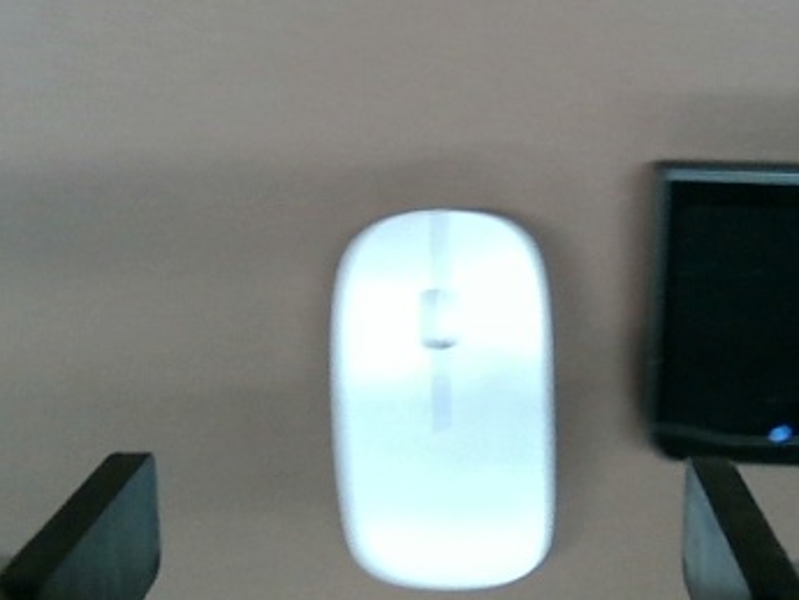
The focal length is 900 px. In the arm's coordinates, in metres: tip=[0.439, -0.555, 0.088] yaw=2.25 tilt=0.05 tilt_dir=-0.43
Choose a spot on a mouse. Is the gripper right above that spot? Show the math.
Mouse: pixel (441, 309)
Going straight down, the gripper lands at: (451, 378)
Offset right in the image ≈ -0.002 m
Offset up in the image ≈ 0.018 m
Image right, in the arm's axes = (cos(yaw), sin(yaw)) = (cos(2.25), sin(2.25)) = (-0.628, 0.778)
Image up, in the arm's axes = (-sin(yaw), cos(yaw)) = (-0.778, -0.628)
Move = offset right · image right + offset up · image up = -0.002 · (-0.628, 0.778) + 0.018 · (-0.778, -0.628) = (-0.013, -0.013) m
Target = tip + move = (0.439, -0.555) + (-0.013, -0.013) = (0.426, -0.568) m
Length of the move = √((-0.013)² + (-0.013)²) = 0.018 m
Lined up (within 0.02 m)? 0.018 < 0.02, so yes
